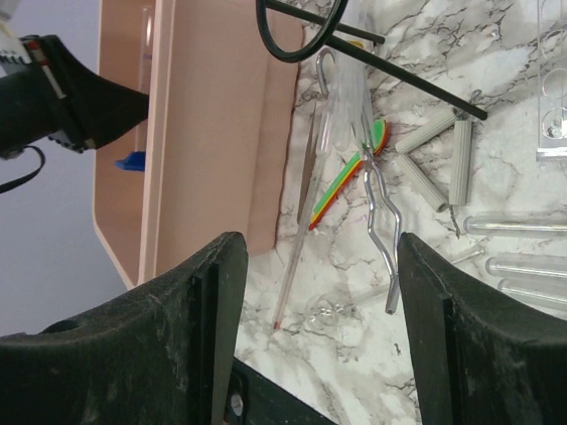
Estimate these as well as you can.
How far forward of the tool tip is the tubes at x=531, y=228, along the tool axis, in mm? 63 millimeters.
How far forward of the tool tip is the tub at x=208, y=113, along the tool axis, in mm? 203 millimeters.
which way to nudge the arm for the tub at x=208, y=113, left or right Left.
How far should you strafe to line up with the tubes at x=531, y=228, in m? Right: 0.119 meters.
